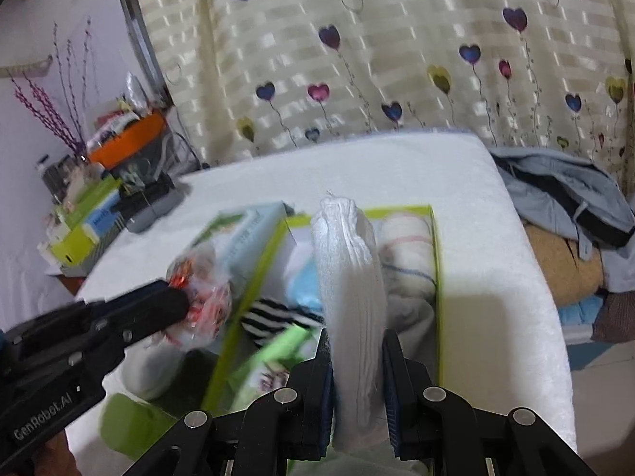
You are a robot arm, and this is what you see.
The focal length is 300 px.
Input: Would the white cloth located at x=350, y=281 make it through a 50 millimeters-wide passage?
Output: Yes.
Input: Let me know the depth of the white cloth located at x=350, y=281. Measure in millimeters. Leave out the unit.
Output: 106
